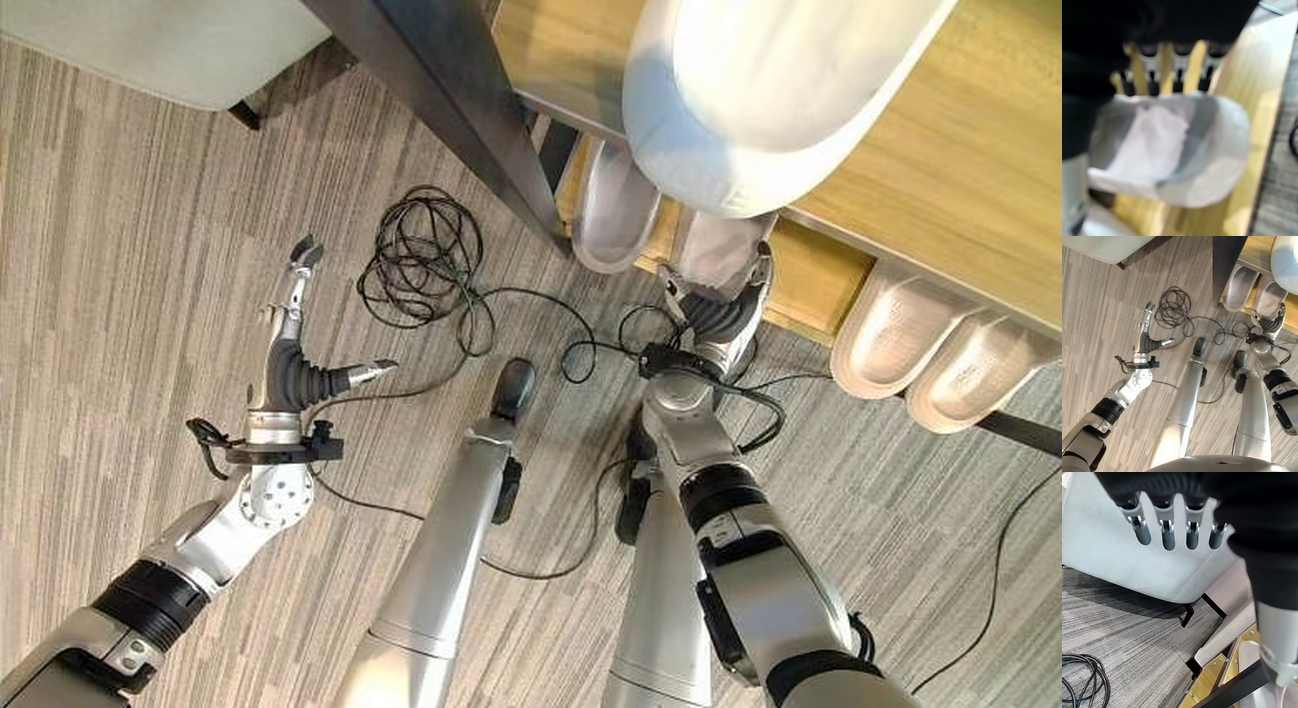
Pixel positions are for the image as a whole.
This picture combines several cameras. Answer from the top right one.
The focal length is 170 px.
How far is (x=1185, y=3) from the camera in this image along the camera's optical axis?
0.063 meters

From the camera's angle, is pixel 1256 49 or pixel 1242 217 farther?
pixel 1256 49

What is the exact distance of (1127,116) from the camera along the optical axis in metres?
0.163

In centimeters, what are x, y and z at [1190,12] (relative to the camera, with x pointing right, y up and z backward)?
(0.4, 4.0, -6.7)

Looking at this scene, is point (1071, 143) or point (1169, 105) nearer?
point (1071, 143)

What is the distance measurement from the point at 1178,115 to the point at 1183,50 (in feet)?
0.162

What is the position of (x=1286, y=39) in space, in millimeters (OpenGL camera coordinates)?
(225, 166, -387)

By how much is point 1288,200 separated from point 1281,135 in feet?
0.469

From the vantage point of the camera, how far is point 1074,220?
0.260ft

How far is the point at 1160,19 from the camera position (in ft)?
0.216

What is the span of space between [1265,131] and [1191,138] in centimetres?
24.3

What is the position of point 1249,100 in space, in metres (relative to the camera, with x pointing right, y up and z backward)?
(0.145, 0.036, -0.372)

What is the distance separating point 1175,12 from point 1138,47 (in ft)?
0.164

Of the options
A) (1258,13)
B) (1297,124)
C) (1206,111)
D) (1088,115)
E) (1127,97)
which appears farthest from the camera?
(1258,13)

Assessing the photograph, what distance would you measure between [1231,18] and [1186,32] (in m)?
0.020

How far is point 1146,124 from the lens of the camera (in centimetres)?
15.1

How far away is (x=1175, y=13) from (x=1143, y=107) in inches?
4.02

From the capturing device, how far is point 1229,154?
122 millimetres

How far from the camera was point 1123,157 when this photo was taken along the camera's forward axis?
146 mm

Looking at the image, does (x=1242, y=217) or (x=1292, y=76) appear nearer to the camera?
(x=1242, y=217)

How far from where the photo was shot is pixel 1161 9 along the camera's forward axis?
2.44 inches

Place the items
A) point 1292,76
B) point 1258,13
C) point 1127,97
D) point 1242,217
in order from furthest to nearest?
point 1258,13, point 1292,76, point 1242,217, point 1127,97

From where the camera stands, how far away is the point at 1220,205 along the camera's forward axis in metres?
0.306
